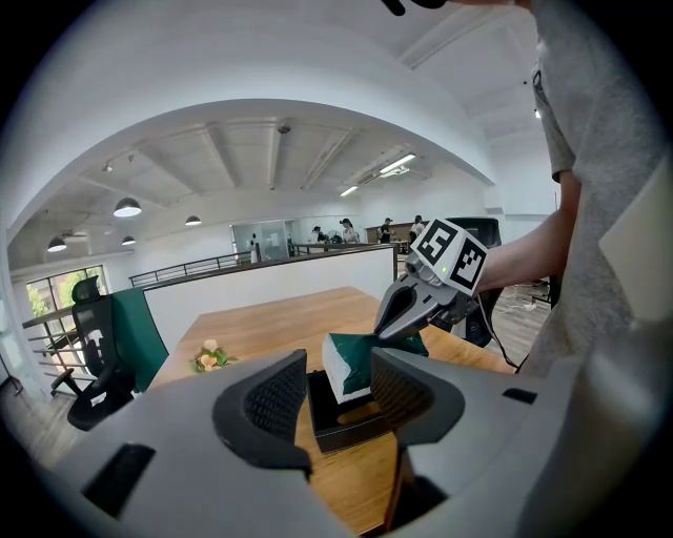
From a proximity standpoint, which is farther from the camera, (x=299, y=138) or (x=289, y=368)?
(x=299, y=138)

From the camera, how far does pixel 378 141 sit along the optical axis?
10.382ft

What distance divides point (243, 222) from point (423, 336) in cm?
600.5

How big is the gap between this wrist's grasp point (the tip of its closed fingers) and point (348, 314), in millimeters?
626

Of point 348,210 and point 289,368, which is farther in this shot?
point 348,210

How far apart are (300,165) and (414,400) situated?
5.51 metres

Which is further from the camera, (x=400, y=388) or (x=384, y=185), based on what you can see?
(x=384, y=185)

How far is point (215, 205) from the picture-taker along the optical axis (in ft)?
14.87

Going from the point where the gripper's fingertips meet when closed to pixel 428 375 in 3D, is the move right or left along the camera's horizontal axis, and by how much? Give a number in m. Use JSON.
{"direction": "right", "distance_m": 0.038}

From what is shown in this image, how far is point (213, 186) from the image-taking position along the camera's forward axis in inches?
172.08

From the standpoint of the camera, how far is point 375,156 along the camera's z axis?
12.746ft

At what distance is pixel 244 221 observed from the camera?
4985 mm

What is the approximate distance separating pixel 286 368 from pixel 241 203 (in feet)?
20.62

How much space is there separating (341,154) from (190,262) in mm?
6006

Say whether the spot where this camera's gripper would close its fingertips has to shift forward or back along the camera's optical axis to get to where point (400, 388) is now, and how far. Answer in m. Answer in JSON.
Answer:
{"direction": "back", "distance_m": 0.035}

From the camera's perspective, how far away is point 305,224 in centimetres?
546.3

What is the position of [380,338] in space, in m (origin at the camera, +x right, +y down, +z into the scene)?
(0.064, 0.102, 0.215)

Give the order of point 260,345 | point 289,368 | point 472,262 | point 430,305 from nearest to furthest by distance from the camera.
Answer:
1. point 289,368
2. point 472,262
3. point 430,305
4. point 260,345

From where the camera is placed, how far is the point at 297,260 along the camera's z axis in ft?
3.19

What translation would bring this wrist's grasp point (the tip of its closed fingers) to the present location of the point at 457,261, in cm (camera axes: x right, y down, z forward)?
(12.7, -6.2, 4.1)

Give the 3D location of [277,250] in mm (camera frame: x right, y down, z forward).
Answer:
(-2060, -635, 5315)

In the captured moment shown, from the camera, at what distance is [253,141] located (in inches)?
114.98

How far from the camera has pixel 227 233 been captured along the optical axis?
15.800 feet

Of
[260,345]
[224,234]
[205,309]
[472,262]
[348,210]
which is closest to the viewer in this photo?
[472,262]

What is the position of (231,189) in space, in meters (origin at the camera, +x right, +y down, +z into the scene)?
(-3.683, -2.804, 4.672)

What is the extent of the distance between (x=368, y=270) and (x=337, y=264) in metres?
0.28

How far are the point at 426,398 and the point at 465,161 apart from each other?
9.823 ft
